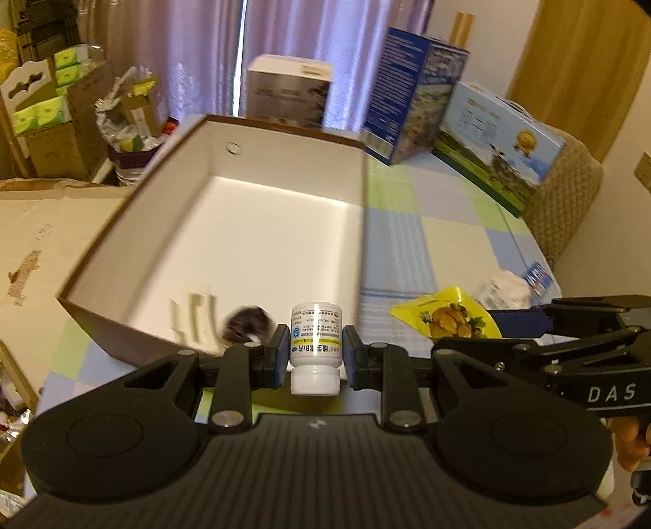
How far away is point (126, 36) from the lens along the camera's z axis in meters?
1.003

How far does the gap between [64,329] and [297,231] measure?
34.7 centimetres

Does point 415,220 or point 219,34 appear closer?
point 415,220

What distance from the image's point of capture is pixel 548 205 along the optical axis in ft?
2.399

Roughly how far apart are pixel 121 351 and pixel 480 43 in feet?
3.576

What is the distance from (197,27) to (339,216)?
4.429 feet

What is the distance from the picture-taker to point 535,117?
1.946 feet

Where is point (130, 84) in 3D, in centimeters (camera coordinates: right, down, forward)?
(-68.9, -64.0, 81.9)

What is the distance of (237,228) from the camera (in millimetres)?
414

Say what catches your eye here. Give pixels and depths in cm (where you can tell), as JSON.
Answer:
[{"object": "checked tablecloth", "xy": [427, 228], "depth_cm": 48.9}, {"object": "wooden door", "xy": [582, 69]}]

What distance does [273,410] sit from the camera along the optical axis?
264 mm

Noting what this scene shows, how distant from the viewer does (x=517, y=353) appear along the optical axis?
100mm

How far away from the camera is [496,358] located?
0.112 metres

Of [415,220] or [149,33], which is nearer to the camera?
[415,220]

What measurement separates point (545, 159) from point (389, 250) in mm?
402

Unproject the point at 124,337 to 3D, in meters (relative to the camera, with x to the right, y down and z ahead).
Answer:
(-0.151, 0.061, 0.195)

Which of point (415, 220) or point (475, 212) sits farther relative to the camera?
point (475, 212)

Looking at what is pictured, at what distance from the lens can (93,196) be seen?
0.774 metres
